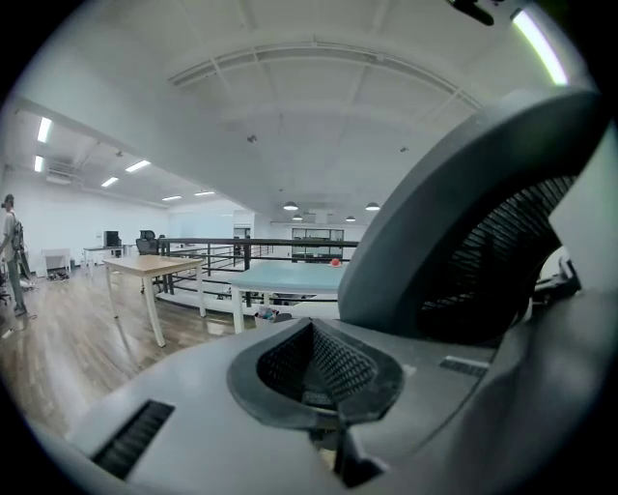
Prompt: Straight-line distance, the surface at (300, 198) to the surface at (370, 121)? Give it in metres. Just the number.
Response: 5.226

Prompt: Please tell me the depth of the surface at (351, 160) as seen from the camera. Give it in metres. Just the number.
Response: 4.152

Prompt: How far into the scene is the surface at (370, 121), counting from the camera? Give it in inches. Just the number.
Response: 100.5

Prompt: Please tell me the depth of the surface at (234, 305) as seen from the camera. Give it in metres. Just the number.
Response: 0.915

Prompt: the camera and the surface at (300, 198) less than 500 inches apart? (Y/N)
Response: Y.

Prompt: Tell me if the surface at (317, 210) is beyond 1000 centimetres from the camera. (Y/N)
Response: N.

